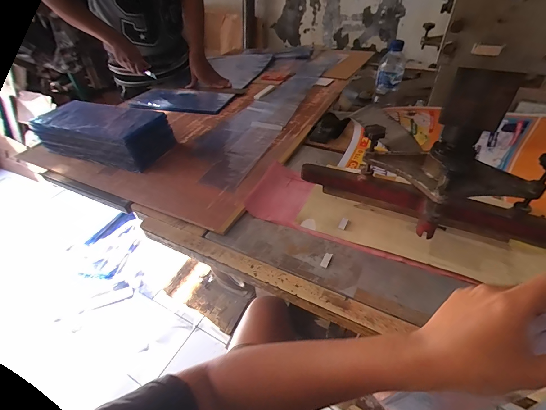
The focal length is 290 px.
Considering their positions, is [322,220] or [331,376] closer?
[331,376]

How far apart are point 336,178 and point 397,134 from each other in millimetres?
139

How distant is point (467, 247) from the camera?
1.721 ft

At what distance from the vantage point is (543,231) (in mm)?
450

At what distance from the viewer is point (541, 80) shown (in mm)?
521

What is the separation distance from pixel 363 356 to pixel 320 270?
21.9 centimetres

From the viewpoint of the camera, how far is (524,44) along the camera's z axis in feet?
1.017

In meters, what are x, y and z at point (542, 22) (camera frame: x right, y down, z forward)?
(0.274, -0.185, 0.292)

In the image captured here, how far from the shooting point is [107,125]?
0.785 meters

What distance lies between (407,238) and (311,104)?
62.0 cm

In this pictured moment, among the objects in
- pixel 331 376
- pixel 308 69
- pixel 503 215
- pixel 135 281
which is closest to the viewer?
pixel 331 376

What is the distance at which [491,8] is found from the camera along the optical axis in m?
0.303

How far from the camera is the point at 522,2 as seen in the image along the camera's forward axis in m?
0.291

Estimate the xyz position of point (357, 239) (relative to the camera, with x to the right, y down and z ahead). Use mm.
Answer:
(163, 67, 556)

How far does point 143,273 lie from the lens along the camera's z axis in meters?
1.636

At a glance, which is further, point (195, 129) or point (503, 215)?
point (195, 129)

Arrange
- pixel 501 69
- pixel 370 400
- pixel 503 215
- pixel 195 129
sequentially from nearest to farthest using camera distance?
1. pixel 501 69
2. pixel 503 215
3. pixel 195 129
4. pixel 370 400

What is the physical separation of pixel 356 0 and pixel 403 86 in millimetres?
916

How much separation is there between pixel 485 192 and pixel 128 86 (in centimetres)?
144.1

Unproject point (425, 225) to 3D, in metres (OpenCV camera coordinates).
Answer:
(0.248, 0.034, 0.469)

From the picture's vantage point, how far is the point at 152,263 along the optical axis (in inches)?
65.85

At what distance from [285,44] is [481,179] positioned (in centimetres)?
181.6

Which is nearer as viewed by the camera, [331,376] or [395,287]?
[331,376]
